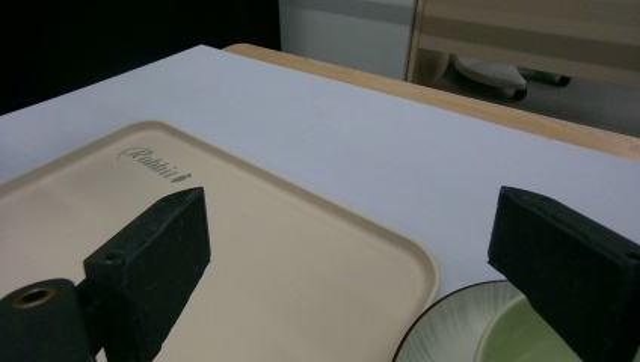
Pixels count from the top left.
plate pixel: (444, 329)
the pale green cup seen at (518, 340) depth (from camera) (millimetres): 151
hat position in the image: Not in frame
